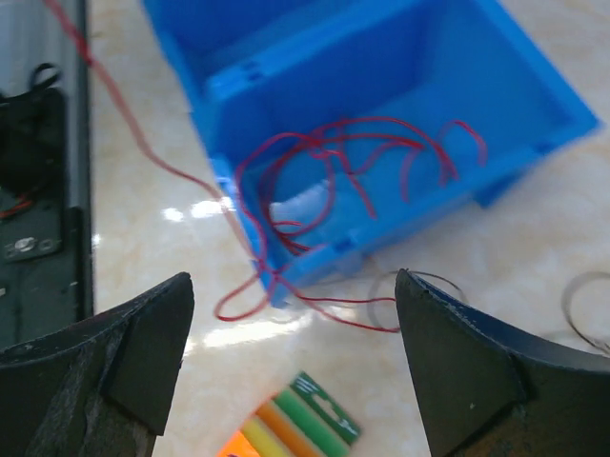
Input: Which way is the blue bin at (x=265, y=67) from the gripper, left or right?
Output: left
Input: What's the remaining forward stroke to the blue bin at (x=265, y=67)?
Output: about 183 millimetres
